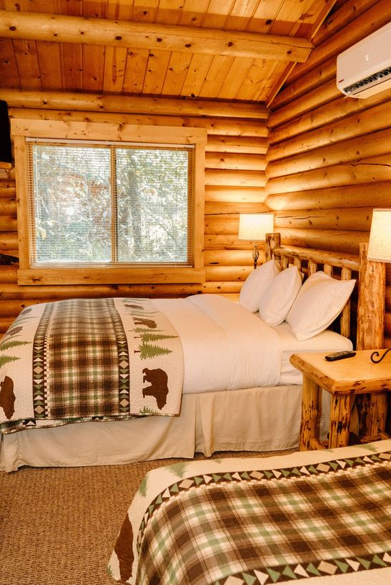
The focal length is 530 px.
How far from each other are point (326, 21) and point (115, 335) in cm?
296

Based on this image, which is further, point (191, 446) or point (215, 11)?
point (215, 11)

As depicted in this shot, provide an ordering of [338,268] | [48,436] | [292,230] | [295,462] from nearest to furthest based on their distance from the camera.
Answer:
[295,462] → [48,436] → [338,268] → [292,230]

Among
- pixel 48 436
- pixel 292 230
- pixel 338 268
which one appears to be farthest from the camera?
pixel 292 230

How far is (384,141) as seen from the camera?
3261 millimetres

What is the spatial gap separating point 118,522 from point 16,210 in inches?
139

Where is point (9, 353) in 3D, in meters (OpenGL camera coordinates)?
(-1.08, -0.35, -3.07)

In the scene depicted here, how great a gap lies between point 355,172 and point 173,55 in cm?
210

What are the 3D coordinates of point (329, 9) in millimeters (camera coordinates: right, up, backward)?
(1014, 2140, -4025)

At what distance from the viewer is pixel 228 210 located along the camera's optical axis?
5699mm

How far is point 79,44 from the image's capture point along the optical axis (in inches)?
179

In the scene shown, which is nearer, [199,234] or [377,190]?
[377,190]

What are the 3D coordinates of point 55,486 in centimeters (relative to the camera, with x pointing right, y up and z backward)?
(-80, -110, -298)

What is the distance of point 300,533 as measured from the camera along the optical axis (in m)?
1.44

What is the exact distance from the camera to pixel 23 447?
3.14 m

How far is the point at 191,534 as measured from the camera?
1.43 metres

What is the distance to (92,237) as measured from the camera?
543 centimetres

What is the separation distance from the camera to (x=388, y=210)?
263 centimetres

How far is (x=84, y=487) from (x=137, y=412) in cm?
51

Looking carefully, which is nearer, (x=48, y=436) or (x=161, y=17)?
(x=48, y=436)

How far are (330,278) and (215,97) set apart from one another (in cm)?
270

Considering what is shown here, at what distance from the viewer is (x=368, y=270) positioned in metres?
3.12

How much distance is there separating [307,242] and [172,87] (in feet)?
6.76
